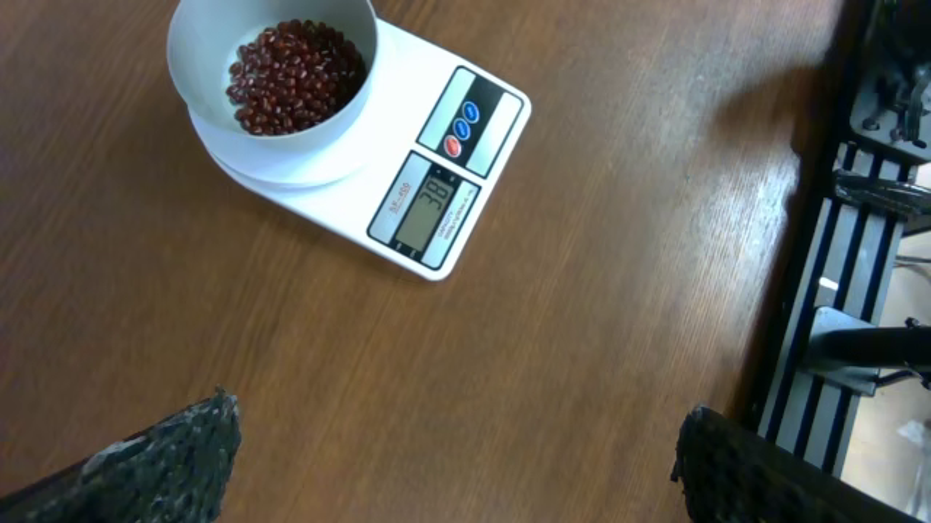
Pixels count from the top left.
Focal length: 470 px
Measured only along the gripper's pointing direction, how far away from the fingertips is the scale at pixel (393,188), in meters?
Looks like 0.241 m.
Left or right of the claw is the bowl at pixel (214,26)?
From what I can see, left.
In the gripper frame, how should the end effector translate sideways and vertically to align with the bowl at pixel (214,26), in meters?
To center the bowl at pixel (214,26) on the tool axis, the gripper moves 0.156 m to the left and 0.076 m up.
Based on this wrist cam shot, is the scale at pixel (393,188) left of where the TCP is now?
Yep.
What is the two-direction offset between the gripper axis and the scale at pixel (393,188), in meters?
It's 0.049 m to the left and 0.024 m down in the gripper's frame.
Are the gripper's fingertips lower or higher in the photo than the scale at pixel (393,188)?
In the photo, the gripper's fingertips appear lower than the scale at pixel (393,188).
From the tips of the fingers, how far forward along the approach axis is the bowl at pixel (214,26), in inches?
10.0 in more.
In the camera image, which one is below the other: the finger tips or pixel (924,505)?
Pixel (924,505) appears below the finger tips in the camera image.
